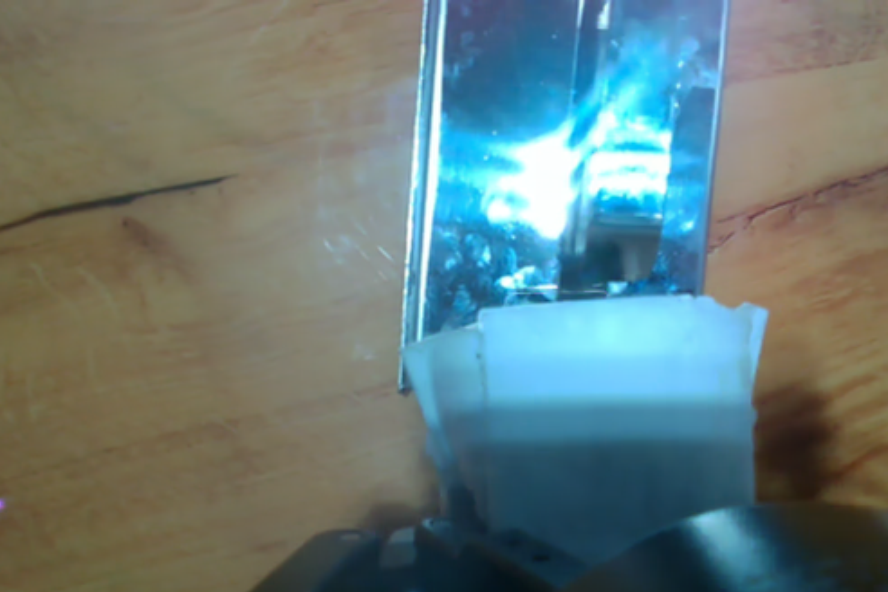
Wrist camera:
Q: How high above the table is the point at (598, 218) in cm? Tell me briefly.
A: Its height is 0.0 cm.
